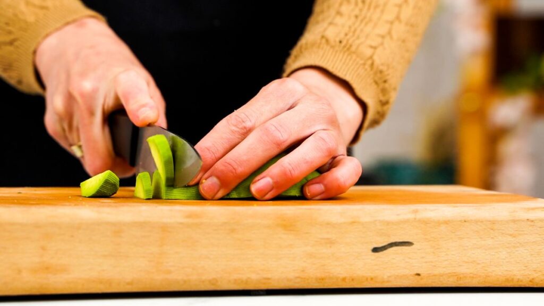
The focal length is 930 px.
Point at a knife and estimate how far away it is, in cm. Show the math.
Pixel: (141, 151)
Edge pixels: (110, 128), (199, 170)
Span in the image = sqrt((199 - 110)^2 + (170 - 128)^2) = 98 px
Actual span ≈ 8.1 cm
Distance from the camera = focal length * actual span / span in the image = 930 * 8.1 / 98 = 76.9 cm
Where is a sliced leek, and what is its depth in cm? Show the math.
Pixel: (100, 185)
Edge pixels: (81, 191), (118, 180)
Span in the image = sqrt((118 - 81)^2 + (191 - 180)^2) = 39 px
Actual span ≈ 2.9 cm
Distance from the camera = focal length * actual span / span in the image = 930 * 2.9 / 39 = 69.2 cm
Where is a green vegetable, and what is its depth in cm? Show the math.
Pixel: (194, 192)
Edge pixels: (136, 179), (301, 189)
Span in the image = sqrt((301 - 136)^2 + (189 - 179)^2) = 165 px
Actual span ≈ 12.3 cm
Distance from the camera = focal length * actual span / span in the image = 930 * 12.3 / 165 = 69.3 cm
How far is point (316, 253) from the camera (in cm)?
63.7
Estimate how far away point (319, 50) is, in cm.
80.7
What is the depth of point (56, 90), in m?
0.83
